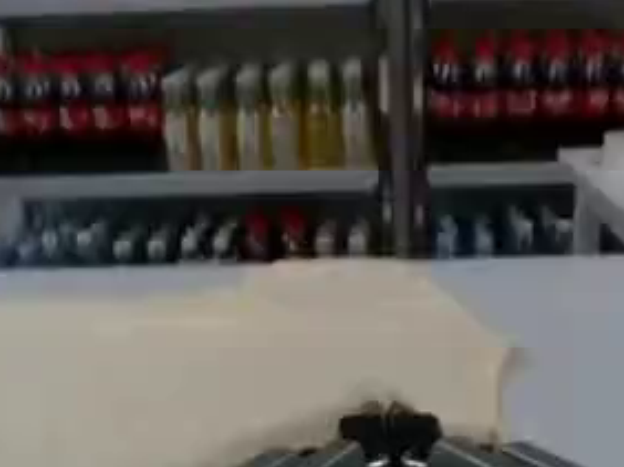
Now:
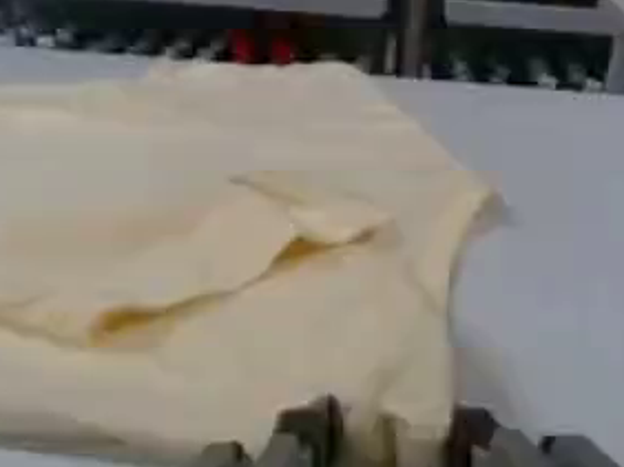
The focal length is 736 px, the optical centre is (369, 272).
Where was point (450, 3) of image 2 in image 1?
[431, 170]
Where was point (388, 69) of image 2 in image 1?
[385, 231]
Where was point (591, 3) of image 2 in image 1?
[552, 159]
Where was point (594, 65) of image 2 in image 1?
[561, 206]
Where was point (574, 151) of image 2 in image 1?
[554, 309]
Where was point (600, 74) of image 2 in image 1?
[568, 215]
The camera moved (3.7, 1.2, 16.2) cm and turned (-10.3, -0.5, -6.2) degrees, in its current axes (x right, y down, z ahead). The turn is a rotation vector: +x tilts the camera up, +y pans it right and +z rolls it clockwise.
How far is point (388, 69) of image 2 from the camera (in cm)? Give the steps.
Match in image 1: (385, 231)
Lens distortion: small
Corrected for the turn = (385, 231) rotated by (10.3, 0.5, 6.2) degrees = (404, 98)
Parallax in y = 98 - 69 = 29 px
Pixels from centre = 98 - 272 = -174 px
Depth = (focal length * move down - pixels from centre * move ahead) / parallax = (736 * 1.2 - (-174) * 16.2) / 29 = (883.2 - (-2818.8)) / 29 = 3702 / 29 = 127.7 cm
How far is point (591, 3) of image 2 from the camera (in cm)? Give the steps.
Match in image 1: (552, 159)
Lens distortion: small
Corrected for the turn = (552, 159) rotated by (10.3, 0.5, 6.2) degrees = (586, 40)
Parallax in y = 40 - 3 = 37 px
Pixels from centre = 40 - 272 = -232 px
Depth = (focal length * move down - pixels from centre * move ahead) / parallax = (736 * 1.2 - (-232) * 16.2) / 37 = (883.2 - (-3758.4)) / 37 = 4641.6 / 37 = 125.4 cm
